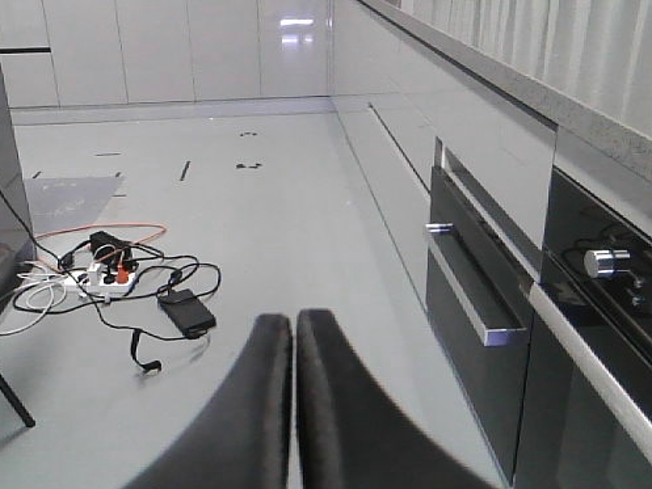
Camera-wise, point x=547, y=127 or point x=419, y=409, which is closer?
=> point x=547, y=127
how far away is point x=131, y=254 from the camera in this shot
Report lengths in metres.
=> 2.16m
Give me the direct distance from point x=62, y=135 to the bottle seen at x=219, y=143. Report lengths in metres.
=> bottle not visible
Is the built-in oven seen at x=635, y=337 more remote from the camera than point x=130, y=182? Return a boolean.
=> false
